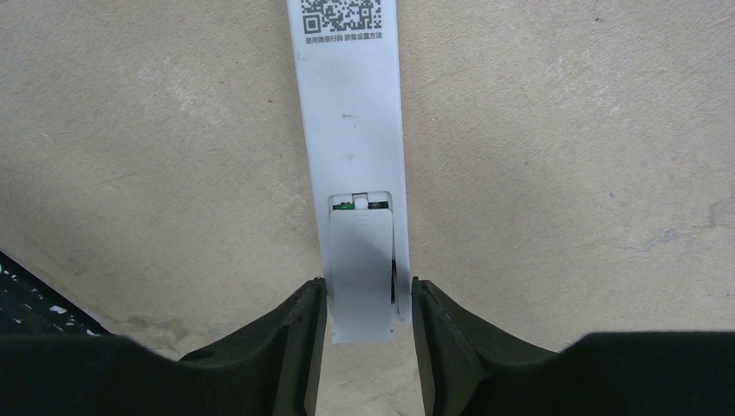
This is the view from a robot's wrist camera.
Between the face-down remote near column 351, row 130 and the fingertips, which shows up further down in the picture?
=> The fingertips
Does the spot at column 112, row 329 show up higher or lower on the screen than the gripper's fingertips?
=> Lower
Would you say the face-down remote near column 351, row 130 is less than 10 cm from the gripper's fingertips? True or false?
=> True
